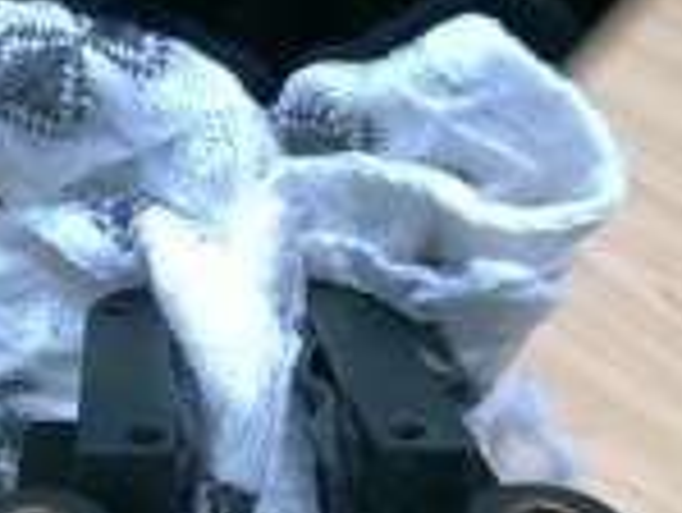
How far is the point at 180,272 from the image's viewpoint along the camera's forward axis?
8.9 centimetres

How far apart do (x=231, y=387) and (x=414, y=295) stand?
0.021 meters

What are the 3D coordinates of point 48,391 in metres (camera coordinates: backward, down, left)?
(-0.094, 0.013, 0.029)

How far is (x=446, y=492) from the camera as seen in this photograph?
7.7 cm

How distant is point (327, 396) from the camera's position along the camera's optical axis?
88 mm

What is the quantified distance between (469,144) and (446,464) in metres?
0.032

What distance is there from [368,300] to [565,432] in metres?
0.175

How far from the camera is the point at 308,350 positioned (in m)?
0.092

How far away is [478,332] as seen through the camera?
0.098 metres

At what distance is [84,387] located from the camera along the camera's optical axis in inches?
3.06

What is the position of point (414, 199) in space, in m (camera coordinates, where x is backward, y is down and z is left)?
(-0.093, -0.005, -0.006)

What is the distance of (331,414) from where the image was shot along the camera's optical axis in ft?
0.284

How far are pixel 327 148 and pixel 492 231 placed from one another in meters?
0.017

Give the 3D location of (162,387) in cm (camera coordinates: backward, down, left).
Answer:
(-7.9, 1.1, 1.5)

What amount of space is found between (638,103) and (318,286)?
293mm

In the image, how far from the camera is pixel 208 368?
86 millimetres

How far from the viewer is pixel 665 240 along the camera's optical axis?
0.320 metres

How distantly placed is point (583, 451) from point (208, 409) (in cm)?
18.9
